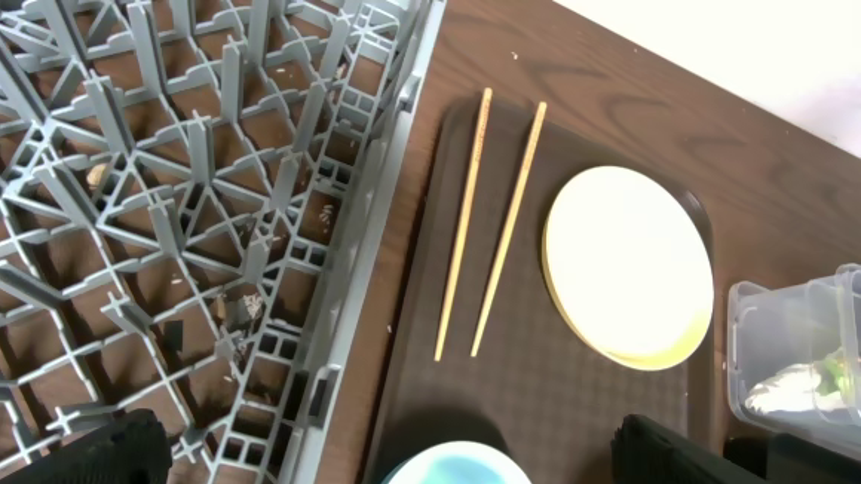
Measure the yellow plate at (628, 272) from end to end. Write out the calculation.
True size ~ 18.6 cm
Endpoints: (580, 174), (675, 364)
Apparent size = sqrt((675 - 580)**2 + (364 - 174)**2) = 212 px
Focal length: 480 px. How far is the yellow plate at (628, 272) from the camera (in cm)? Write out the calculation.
Depth = focal length * true size / apparent size = 480 * 18.6 / 212 = 42.1 cm
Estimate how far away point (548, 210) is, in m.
0.430
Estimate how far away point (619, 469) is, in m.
0.095
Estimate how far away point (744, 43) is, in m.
0.513
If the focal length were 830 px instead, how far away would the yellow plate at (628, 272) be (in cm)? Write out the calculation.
Depth = focal length * true size / apparent size = 830 * 18.6 / 212 = 72.8 cm
